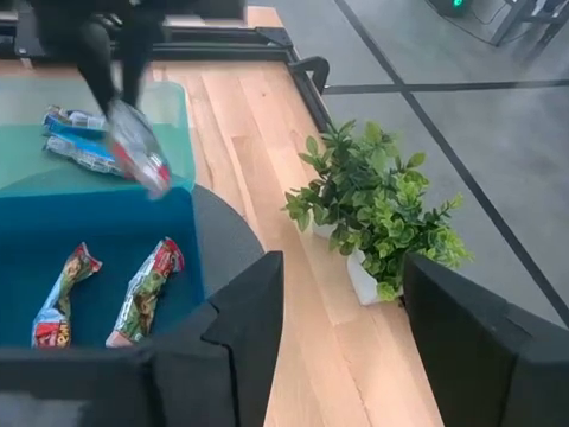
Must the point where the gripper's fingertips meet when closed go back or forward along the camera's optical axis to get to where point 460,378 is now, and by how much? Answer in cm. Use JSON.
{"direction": "back", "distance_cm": 3.7}

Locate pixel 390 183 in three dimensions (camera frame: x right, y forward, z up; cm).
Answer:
(11.0, 39.1, 3.1)

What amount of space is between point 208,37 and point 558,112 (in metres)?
2.853

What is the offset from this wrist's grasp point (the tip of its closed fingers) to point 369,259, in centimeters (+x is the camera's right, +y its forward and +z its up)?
(7.3, 28.8, -3.0)

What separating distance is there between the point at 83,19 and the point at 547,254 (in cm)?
208.5

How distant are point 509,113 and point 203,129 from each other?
2.527m

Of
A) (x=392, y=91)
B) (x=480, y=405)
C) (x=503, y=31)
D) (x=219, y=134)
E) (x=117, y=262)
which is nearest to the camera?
(x=480, y=405)

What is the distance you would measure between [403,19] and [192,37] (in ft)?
9.032

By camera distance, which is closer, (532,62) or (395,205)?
(395,205)

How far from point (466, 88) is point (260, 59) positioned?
228.0 centimetres

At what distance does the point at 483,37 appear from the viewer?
302.6cm

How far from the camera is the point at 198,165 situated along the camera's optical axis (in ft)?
1.792

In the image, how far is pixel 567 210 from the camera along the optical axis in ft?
6.524

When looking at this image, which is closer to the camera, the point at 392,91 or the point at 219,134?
the point at 219,134

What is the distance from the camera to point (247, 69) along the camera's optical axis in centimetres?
69.7

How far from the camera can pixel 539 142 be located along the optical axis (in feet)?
7.610

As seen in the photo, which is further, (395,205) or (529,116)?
(529,116)

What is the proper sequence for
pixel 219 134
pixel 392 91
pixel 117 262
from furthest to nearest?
pixel 392 91 → pixel 219 134 → pixel 117 262

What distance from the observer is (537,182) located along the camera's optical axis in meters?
2.082

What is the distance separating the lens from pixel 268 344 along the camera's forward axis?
0.089 m

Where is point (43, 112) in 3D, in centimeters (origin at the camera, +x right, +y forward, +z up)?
(-32.2, 52.4, 13.6)

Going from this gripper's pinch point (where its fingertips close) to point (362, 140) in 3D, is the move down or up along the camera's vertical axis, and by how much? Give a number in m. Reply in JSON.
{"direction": "up", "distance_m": 0.098}

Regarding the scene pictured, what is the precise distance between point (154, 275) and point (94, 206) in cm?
10.1

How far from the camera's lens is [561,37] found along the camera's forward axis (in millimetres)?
3353

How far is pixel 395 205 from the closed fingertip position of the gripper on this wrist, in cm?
29.4

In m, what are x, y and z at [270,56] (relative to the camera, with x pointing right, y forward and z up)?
(-0.025, 0.719, 0.296)

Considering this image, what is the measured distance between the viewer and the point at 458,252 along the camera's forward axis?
377 mm
